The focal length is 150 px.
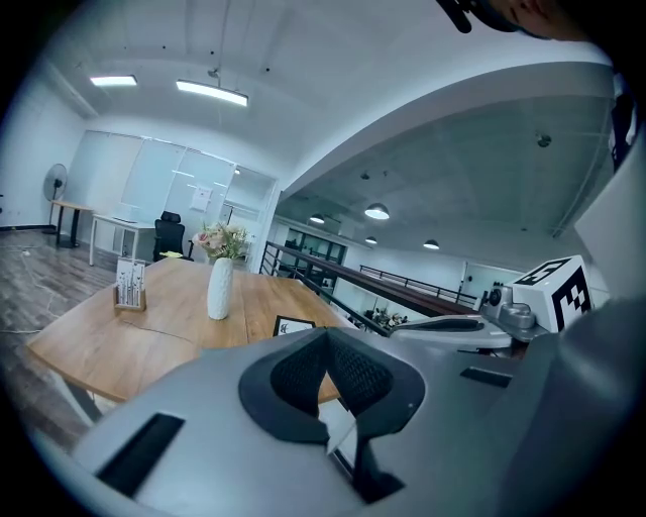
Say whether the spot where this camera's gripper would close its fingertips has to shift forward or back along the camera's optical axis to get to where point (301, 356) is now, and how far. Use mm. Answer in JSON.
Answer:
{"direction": "back", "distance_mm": 32}

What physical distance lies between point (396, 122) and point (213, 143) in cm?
348.0

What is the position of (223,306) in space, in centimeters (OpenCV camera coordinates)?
(-32.0, 16.0, 42.3)

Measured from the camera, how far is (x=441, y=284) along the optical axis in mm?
4755

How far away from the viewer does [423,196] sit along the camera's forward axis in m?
3.463

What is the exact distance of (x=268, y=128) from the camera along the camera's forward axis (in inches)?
99.58

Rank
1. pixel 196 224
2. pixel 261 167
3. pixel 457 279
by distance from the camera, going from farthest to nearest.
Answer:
pixel 457 279 → pixel 261 167 → pixel 196 224

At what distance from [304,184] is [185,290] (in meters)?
2.628

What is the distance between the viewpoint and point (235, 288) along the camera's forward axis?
0.714 m

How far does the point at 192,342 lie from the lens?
279mm

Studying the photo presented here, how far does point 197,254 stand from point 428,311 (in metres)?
3.567

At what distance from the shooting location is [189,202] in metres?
2.333

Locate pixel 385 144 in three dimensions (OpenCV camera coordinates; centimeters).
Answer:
(119.3, -218.4, 246.9)

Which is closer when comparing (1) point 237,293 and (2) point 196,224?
(1) point 237,293

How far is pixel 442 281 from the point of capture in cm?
473.3

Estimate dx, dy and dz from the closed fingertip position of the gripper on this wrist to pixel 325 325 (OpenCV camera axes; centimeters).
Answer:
(-0.1, 24.0, 50.2)

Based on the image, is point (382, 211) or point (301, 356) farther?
point (382, 211)

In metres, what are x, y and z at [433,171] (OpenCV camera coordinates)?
(2.338, -1.826, 2.588)

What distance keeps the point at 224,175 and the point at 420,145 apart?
3.910m

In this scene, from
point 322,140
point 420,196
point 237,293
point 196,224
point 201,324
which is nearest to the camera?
point 201,324

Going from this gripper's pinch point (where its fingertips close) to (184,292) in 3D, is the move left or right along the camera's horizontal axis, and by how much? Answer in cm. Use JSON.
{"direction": "left", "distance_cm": 57.0}

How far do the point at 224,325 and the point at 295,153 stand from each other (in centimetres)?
386.3

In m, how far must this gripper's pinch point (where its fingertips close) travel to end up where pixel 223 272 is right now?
0.436

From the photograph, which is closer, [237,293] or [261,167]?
[237,293]

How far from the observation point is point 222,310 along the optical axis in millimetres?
423

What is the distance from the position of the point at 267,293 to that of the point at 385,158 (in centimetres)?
345.8

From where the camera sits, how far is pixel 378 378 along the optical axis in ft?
0.199
